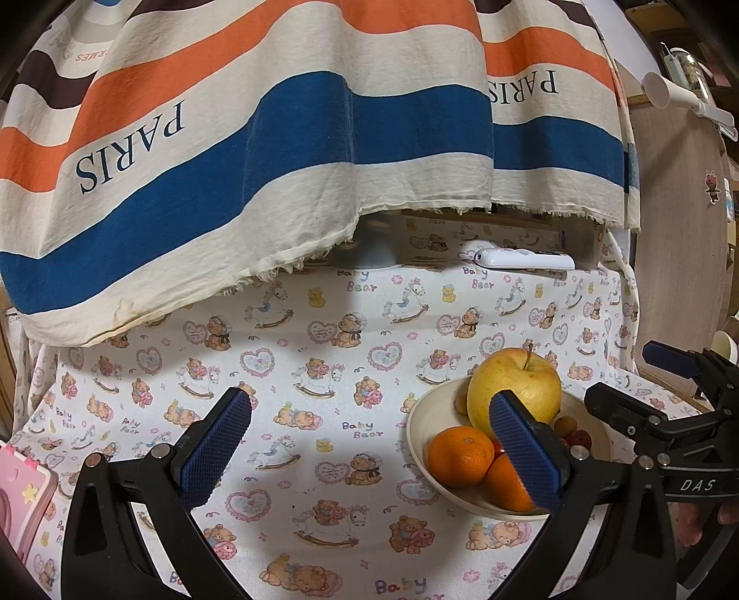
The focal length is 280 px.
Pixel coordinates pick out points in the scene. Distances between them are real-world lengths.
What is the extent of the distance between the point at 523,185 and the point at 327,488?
390 mm

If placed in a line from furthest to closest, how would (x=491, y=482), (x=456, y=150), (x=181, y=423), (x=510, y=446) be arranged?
(x=181, y=423), (x=456, y=150), (x=491, y=482), (x=510, y=446)

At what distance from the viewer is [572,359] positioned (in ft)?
1.112

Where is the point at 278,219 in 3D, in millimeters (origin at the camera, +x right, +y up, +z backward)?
(-49, 49, -144)

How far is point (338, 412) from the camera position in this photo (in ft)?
0.911

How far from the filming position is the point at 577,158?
0.219m

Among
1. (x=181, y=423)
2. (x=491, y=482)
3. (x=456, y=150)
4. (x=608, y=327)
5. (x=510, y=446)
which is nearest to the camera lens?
(x=510, y=446)

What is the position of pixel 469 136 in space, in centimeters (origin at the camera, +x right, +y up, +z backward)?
(8.3, 14.1, -19.2)

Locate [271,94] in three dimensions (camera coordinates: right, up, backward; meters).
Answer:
(-0.059, 0.131, -0.130)

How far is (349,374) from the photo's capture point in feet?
0.953

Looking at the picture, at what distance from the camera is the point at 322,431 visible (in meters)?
0.254

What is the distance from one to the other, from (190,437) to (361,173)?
215 mm

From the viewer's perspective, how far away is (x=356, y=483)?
0.633 ft

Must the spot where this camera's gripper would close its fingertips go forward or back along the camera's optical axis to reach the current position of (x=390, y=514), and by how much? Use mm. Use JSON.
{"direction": "forward", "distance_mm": 32}

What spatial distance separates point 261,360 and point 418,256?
0.225 meters

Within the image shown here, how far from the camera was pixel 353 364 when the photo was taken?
0.948 feet

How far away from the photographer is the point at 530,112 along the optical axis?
9.45 inches

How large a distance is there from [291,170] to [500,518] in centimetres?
24.1

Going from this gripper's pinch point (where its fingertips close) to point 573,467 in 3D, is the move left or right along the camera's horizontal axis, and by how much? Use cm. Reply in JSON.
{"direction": "right", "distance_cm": 5.7}

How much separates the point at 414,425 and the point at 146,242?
271 millimetres

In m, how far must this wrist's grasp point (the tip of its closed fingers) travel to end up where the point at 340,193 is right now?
0.107

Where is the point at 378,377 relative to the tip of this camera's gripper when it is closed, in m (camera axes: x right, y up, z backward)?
(0.012, -0.039, -0.166)

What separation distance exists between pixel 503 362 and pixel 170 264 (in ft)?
0.922

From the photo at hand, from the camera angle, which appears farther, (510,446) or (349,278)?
(349,278)

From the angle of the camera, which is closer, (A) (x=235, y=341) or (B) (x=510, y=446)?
(B) (x=510, y=446)

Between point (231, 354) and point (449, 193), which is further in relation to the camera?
point (231, 354)

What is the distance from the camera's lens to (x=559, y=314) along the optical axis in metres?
0.328
